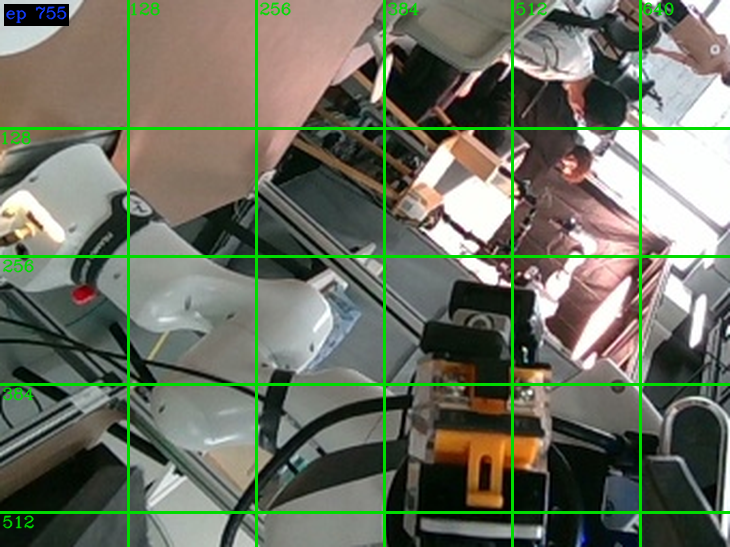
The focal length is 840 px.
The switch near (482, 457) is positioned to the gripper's right.
